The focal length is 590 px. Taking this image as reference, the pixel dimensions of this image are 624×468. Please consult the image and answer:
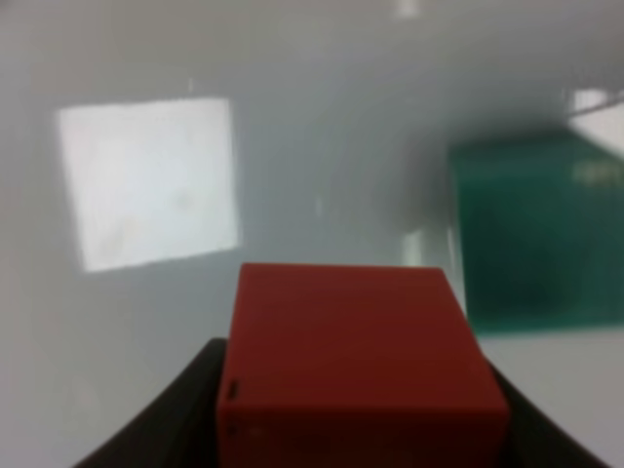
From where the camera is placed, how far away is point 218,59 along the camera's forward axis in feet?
0.710

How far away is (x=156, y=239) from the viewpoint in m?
0.239

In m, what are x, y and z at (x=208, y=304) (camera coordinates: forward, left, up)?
(0.243, 0.042, -0.030)

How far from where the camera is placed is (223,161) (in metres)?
0.227

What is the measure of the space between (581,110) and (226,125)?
0.415 feet

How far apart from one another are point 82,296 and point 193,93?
99 millimetres

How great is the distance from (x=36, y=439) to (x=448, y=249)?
0.664ft

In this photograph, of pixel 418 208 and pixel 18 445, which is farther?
pixel 18 445

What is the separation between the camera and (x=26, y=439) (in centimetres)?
27.2

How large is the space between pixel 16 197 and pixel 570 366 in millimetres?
227

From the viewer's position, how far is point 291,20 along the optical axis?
0.687 feet

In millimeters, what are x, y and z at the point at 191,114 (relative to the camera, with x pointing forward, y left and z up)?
(224, 45, 44)

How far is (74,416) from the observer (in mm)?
266

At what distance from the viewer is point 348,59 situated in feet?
0.693

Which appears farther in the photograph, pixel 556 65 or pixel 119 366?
pixel 119 366

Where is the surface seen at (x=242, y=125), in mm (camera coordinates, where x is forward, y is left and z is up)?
(222, 26, 39)

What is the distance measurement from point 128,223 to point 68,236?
26mm

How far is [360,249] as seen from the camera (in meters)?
0.230

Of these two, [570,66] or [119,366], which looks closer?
[570,66]

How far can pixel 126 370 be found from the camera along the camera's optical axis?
25.6cm
